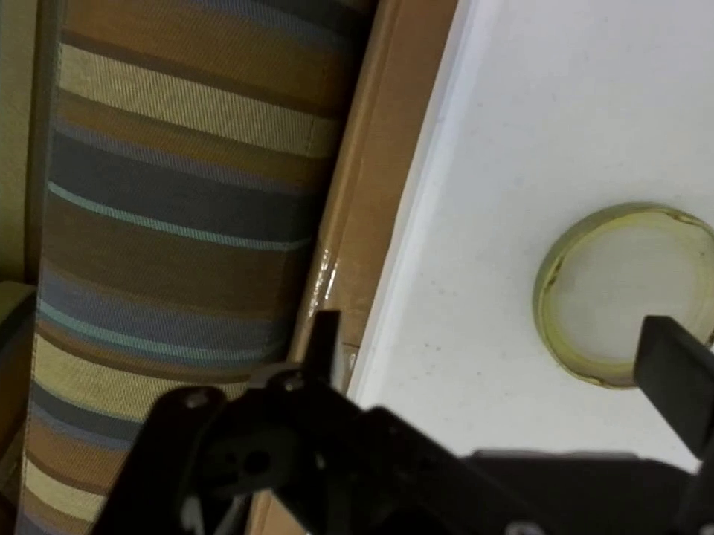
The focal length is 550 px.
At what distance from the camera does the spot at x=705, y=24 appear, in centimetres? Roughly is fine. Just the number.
17

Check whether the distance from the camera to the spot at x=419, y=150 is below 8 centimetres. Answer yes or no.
No

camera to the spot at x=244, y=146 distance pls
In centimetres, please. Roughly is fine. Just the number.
23

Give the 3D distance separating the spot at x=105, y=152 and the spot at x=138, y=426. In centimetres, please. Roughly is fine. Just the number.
13

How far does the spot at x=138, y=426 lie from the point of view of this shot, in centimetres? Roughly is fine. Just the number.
27

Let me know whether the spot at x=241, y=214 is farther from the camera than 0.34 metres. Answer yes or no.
No

